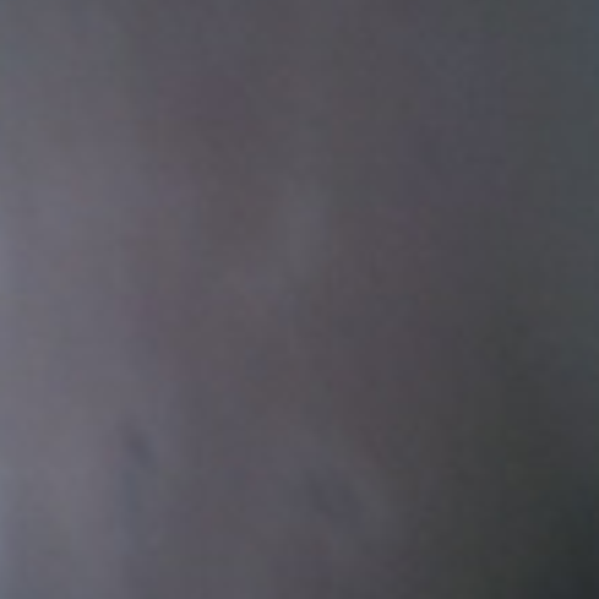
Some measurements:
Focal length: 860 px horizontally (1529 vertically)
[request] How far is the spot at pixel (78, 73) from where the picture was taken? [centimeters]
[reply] Estimated at 16.9 cm.
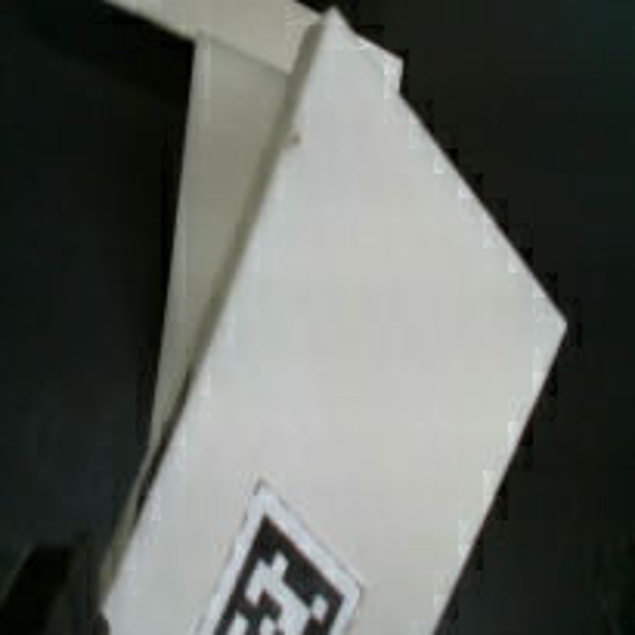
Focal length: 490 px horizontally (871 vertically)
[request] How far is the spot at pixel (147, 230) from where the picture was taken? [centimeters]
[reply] Estimated at 23.9 cm.
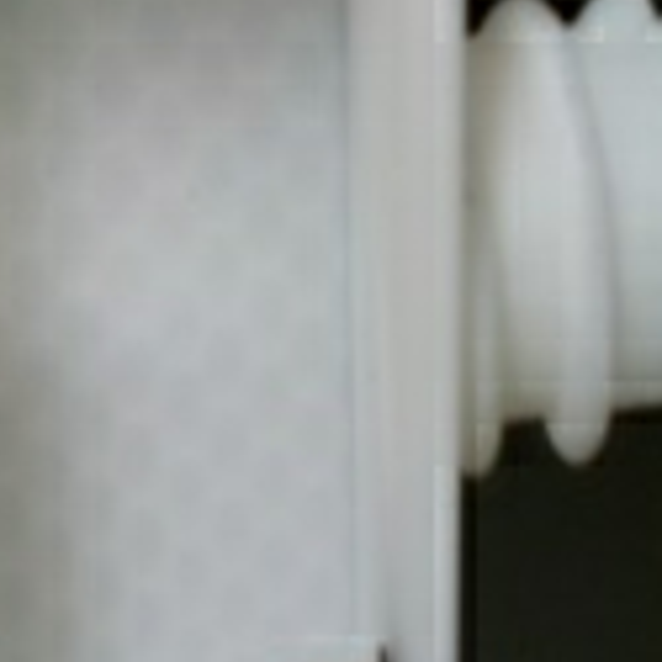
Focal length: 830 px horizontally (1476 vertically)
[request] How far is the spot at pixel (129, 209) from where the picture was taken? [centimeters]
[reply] Estimated at 11.0 cm.
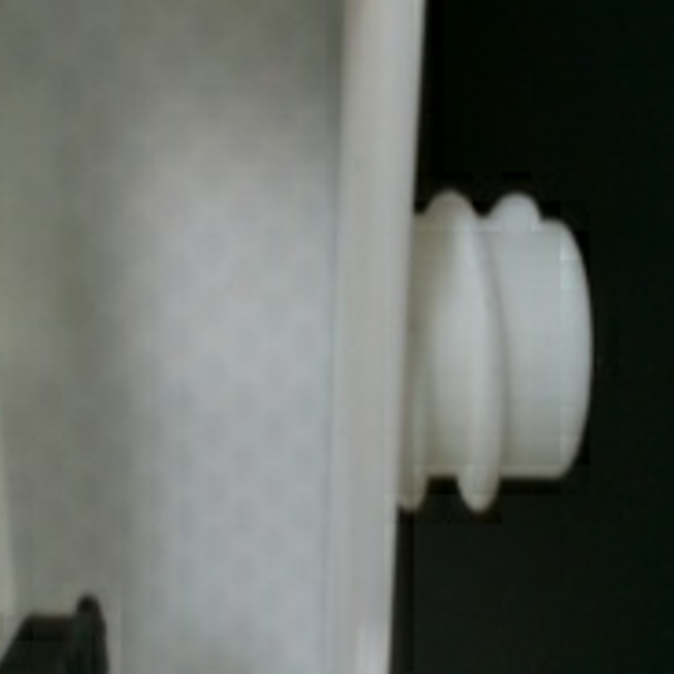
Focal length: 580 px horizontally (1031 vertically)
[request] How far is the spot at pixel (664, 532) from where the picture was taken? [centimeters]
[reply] Estimated at 12.8 cm.
